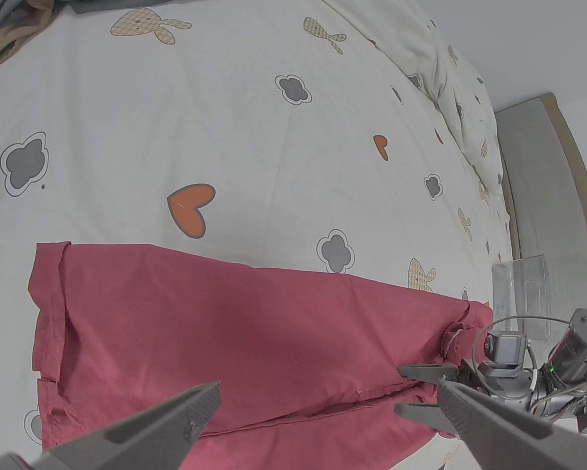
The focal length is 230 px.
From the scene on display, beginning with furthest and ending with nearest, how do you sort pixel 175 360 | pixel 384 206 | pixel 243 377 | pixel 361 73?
pixel 361 73
pixel 384 206
pixel 243 377
pixel 175 360

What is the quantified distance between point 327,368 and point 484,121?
0.89m

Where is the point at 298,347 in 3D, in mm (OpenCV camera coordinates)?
(2, 93, 178)

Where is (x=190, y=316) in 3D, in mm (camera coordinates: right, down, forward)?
(-66, 49, 135)

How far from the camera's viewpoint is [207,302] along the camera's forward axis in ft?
0.48

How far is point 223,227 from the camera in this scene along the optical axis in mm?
180

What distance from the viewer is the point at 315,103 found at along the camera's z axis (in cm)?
26.6

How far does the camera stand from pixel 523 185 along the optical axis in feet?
2.54

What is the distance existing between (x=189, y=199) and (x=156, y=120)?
75mm

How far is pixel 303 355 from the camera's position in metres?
0.18

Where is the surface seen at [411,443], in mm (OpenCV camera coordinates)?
(148, 267, 199)

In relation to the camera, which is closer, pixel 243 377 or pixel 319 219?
pixel 243 377

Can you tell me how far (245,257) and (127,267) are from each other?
8.5cm

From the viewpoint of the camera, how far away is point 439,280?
0.33 m

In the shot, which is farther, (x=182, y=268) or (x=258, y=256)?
(x=258, y=256)

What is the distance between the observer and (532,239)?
2.249 ft

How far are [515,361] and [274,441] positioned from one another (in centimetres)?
23.2

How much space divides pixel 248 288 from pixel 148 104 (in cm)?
17.3

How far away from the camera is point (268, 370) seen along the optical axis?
0.525ft

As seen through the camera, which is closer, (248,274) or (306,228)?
(248,274)

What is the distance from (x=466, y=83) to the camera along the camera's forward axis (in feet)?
2.17

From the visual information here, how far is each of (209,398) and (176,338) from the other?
0.220 ft

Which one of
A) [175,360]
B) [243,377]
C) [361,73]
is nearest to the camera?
[175,360]
